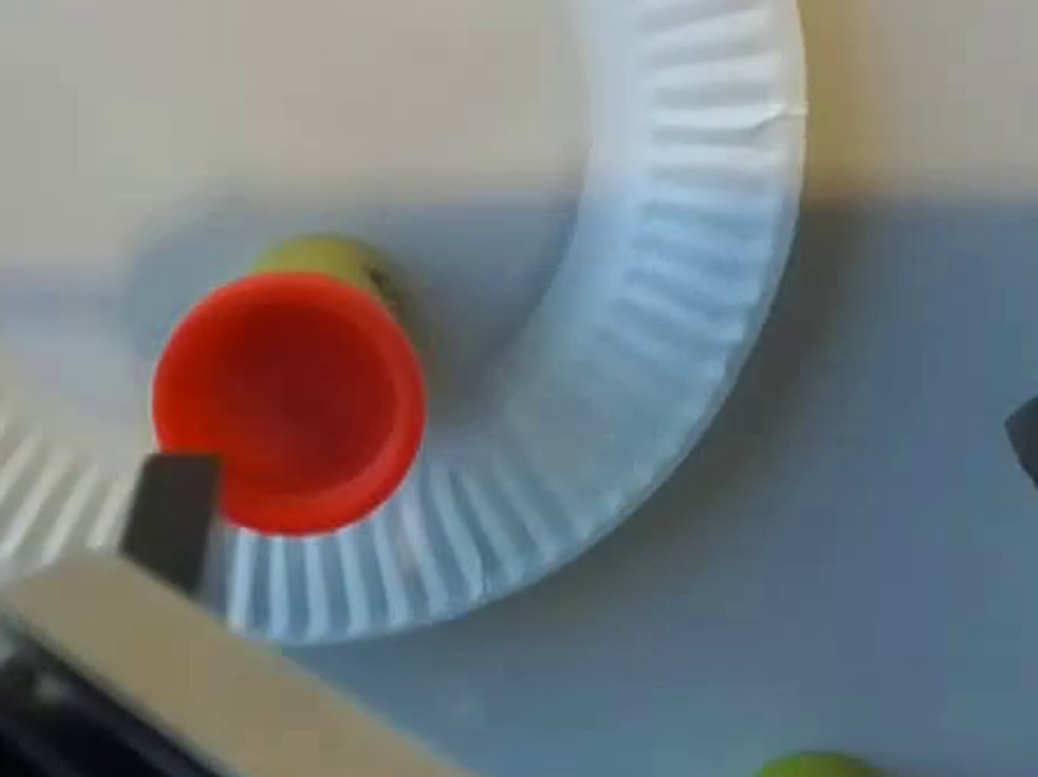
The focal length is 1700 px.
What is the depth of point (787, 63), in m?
0.323
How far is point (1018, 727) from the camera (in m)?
0.381
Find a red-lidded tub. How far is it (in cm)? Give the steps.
Location: (290, 403)
Edges: (161, 446), (415, 347)
Size in pixels = sqrt((415 - 161)^2 + (446 - 347)^2) = 273 px
True size: about 5.1 cm
Depth = focal length * true size / size in pixels = 1700 * 5.1 / 273 = 31.8 cm
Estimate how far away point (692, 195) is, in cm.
33.8
